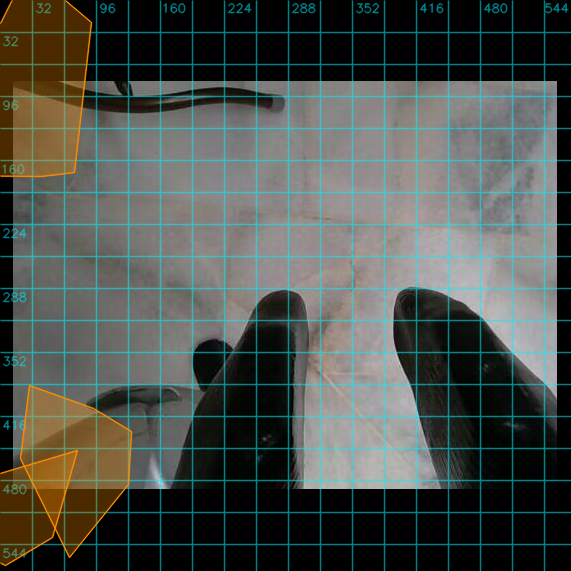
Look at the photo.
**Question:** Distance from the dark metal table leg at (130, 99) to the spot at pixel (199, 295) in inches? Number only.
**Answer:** 11.6

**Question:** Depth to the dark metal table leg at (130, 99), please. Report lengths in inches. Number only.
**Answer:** 21.8

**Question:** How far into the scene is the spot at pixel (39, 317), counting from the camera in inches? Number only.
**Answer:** 26.9

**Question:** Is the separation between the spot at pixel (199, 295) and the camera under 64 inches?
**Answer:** yep

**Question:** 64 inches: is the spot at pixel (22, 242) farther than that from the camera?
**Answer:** nope

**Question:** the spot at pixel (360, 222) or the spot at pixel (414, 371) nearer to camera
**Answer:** spot at pixel (414, 371)

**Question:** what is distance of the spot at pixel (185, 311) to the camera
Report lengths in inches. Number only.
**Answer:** 26.4

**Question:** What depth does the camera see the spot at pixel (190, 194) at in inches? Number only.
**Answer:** 27.0

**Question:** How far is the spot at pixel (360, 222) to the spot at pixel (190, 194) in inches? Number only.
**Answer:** 11.1

